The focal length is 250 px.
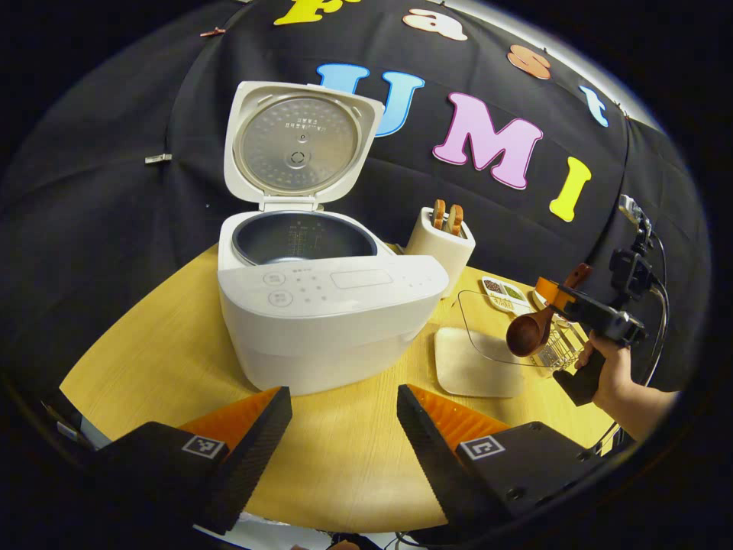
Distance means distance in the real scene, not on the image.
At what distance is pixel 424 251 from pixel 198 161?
783 mm

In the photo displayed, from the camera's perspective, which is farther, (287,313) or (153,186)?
(153,186)

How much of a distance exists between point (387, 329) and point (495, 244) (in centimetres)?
70.5

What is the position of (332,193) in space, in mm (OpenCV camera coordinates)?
(-60, -170, 423)

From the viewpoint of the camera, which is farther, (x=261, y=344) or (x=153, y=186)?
(x=153, y=186)

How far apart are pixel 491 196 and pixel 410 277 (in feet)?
2.100

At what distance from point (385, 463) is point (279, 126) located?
21.32 inches

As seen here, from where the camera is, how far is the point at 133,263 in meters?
0.551

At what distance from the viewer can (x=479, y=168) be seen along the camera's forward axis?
63.3cm

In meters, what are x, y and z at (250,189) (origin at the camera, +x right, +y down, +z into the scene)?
(-0.185, -0.161, 0.344)

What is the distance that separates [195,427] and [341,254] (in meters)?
0.373

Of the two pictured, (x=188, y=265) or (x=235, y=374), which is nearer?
(x=235, y=374)

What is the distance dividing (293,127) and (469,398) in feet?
1.804

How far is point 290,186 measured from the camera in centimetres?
38.0

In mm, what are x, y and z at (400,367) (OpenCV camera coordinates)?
(55, 162, 351)

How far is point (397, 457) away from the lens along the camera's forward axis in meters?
0.216

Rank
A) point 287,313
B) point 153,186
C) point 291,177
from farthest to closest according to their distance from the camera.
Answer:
point 153,186
point 291,177
point 287,313

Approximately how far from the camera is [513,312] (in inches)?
21.93

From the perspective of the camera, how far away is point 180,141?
523 millimetres

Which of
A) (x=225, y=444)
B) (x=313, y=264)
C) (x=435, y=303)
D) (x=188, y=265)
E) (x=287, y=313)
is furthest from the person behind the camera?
(x=188, y=265)

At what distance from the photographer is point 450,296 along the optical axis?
565 millimetres

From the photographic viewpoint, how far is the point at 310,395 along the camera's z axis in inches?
10.78

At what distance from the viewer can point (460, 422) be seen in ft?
0.303
